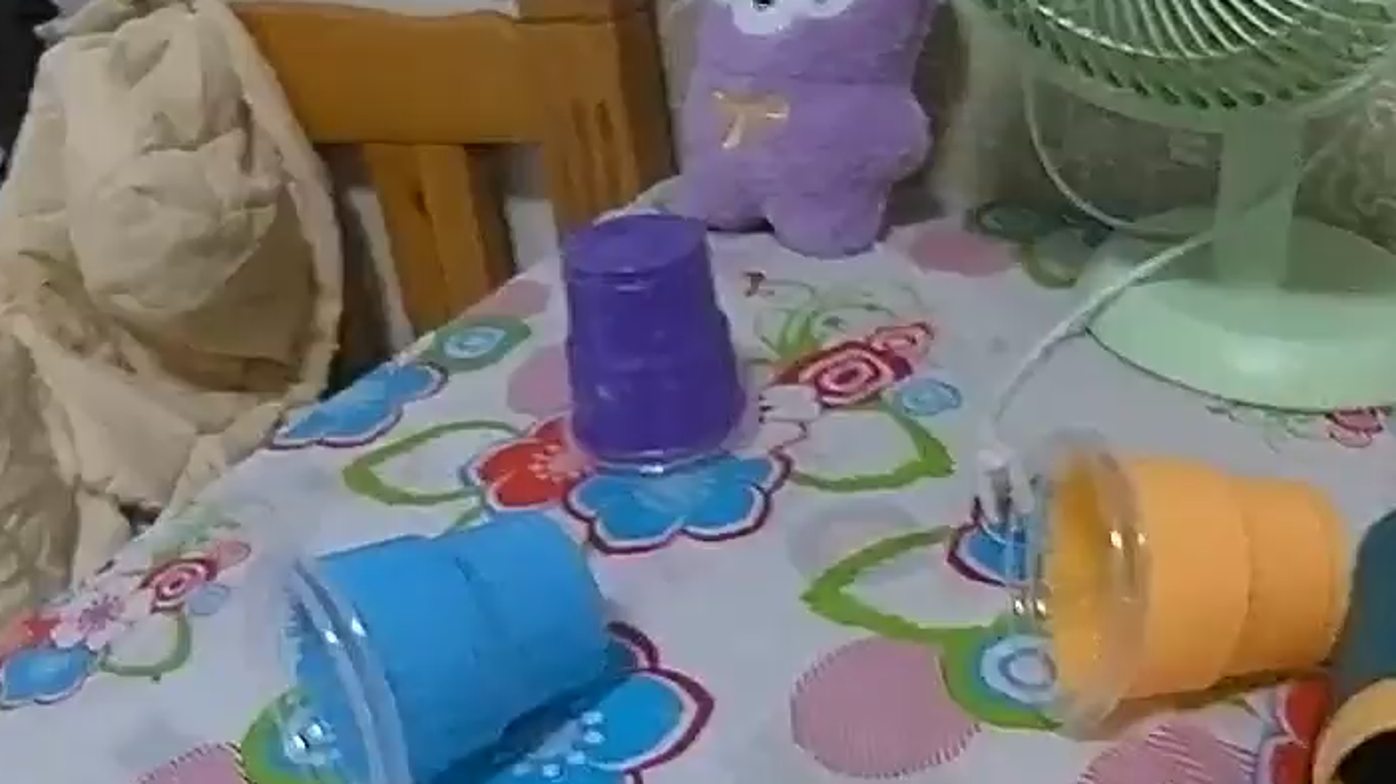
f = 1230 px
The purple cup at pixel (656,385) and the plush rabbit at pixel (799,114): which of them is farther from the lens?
plush rabbit

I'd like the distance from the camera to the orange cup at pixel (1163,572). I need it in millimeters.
276

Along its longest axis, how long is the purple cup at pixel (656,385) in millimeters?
94

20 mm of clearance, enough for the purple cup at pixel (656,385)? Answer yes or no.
No

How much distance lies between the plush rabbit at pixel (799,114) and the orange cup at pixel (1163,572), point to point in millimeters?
357

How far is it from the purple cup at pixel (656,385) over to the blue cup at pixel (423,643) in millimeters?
167

